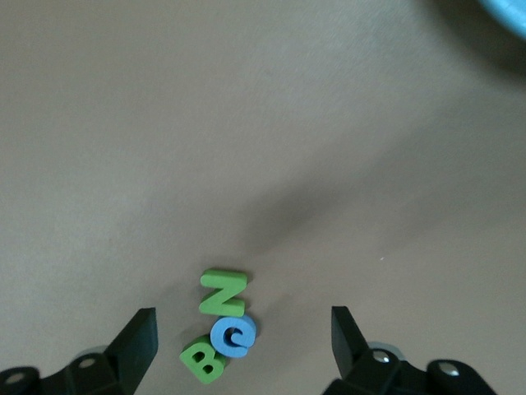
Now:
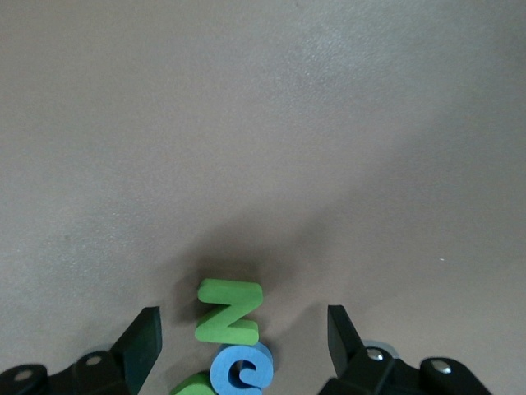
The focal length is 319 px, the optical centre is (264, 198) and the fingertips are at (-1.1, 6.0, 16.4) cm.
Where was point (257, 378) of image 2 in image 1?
[244, 340]
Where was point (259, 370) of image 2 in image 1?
[244, 334]
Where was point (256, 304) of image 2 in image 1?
[242, 288]
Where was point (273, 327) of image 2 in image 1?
[256, 304]
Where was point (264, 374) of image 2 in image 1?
[248, 337]
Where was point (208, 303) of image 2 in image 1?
[207, 287]
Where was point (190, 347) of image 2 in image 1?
[197, 317]
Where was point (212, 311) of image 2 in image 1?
[211, 292]
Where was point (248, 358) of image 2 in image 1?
[237, 326]
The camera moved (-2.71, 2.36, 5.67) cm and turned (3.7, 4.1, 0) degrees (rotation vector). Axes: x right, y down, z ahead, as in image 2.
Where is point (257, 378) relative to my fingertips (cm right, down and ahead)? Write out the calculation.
In image 1: (244, 340)
Lens distortion: small
Without the rotation = (244, 340) rotated by (-3.7, -4.1, 0) degrees = (220, 367)
Parallax in x = 220 - 257 = -37 px
Pixels from centre = 220 - 264 = -44 px
Depth = (focal length * move right - pixels from centre * move ahead) / parallax = (319 * (-2.71) - (-44) * 5.67) / (-37) = (-864.49 - (-249.48)) / (-37) = -615.01 / (-37) = 16.6 cm
Right of the camera = (x - centre x) * depth / focal length = (257 - 264) * 16.6 / 319 = -0.4 cm
Down from the camera = (y - centre y) * depth / focal length = (378 - 198) * 16.6 / 319 = 9.4 cm
Offset = (right, down, depth) - fingertips = (-0.4, 9.4, 16.6) - (-1.1, 6.0, 16.4) = (0.7, 3.4, 0.2) cm
Between the fingers? no
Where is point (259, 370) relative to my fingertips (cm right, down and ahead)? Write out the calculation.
In image 1: (244, 334)
Lens distortion: small
Without the rotation = (244, 334) rotated by (-3.7, -4.1, 0) degrees = (220, 360)
Parallax in x = 220 - 259 = -39 px
Pixels from centre = 220 - 264 = -44 px
Depth = (focal length * move right - pixels from centre * move ahead) / parallax = (319 * (-2.71) - (-44) * 5.67) / (-39) = (-864.49 - (-249.48)) / (-39) = -615.01 / (-39) = 15.8 cm
Right of the camera = (x - centre x) * depth / focal length = (259 - 264) * 15.8 / 319 = -0.2 cm
Down from the camera = (y - centre y) * depth / focal length = (370 - 198) * 15.8 / 319 = 8.5 cm
Offset = (right, down, depth) - fingertips = (-0.2, 8.5, 15.8) - (-1.1, 6.0, 16.4) = (0.9, 2.5, -0.6) cm
Between the fingers? no
